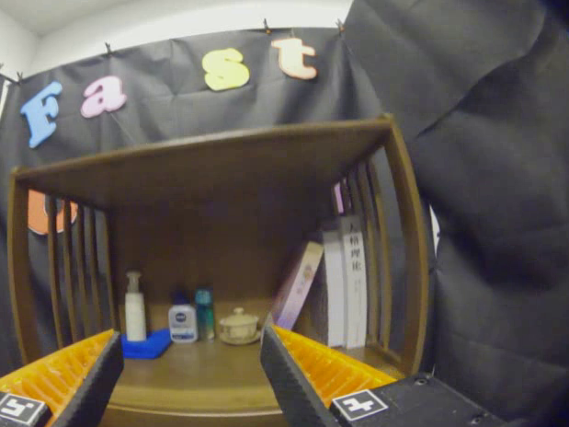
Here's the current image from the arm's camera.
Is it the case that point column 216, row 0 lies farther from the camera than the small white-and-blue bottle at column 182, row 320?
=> yep
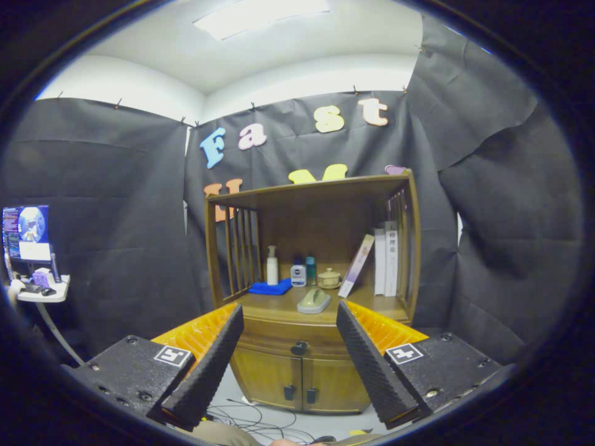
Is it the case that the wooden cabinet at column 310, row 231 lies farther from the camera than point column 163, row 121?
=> nope
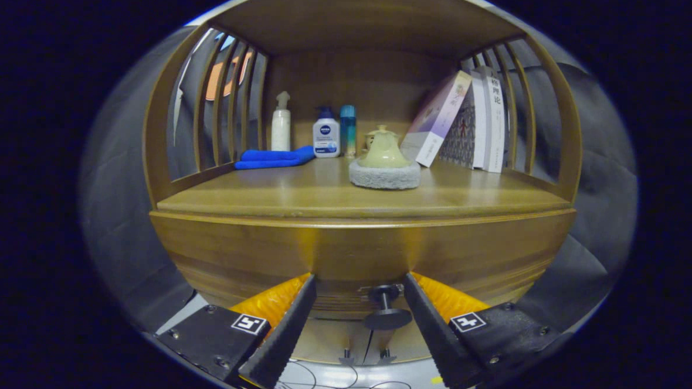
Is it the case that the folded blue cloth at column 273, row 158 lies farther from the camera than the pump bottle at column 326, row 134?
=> nope
